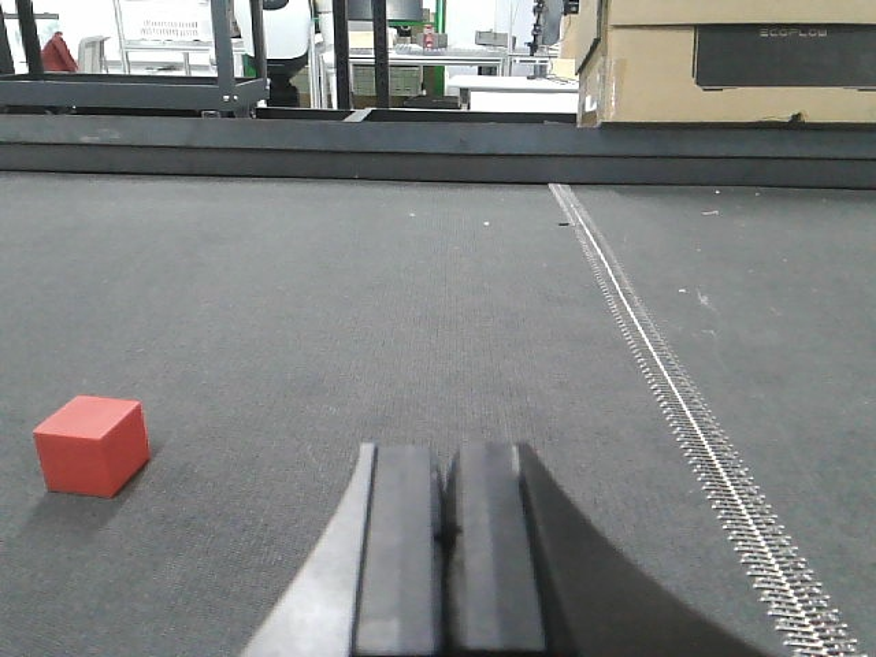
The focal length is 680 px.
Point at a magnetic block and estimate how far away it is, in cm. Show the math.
Location: (92, 445)
Edge pixels: (91, 396), (91, 496)
Span in pixels = 496 - 396 = 100 px
True span ≈ 5.0 cm
Distance = focal length * true span / span in pixels = 680 * 5.0 / 100 = 34.0 cm
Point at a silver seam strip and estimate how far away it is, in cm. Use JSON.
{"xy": [672, 377], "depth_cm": 44.6}
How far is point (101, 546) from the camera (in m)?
0.299
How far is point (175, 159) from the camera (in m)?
0.960
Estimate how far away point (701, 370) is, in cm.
45.4
